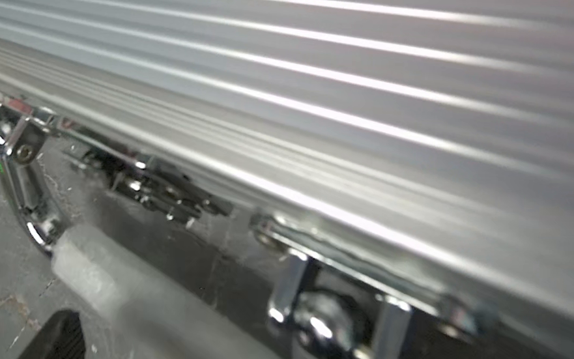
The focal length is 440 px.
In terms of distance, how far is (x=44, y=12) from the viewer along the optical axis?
0.096m

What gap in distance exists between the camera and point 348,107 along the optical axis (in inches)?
2.58

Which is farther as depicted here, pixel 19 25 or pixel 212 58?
pixel 19 25

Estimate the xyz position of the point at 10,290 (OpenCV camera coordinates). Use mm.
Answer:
(-98, 37, 147)

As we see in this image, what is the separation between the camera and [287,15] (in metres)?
0.071

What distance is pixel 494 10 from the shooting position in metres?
0.060

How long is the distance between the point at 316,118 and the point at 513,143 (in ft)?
0.078

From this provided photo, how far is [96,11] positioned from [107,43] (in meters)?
0.010

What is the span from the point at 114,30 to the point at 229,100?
0.035 m

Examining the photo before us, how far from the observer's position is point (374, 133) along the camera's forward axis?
6.4 cm

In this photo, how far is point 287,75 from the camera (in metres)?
0.069

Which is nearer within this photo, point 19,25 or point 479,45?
point 479,45

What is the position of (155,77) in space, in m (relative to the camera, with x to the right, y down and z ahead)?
(-0.025, -0.018, 0.078)

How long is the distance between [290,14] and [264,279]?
6.8 centimetres

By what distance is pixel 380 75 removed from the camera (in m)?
0.065

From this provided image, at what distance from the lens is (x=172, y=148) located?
7.3 centimetres

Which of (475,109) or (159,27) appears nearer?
(475,109)
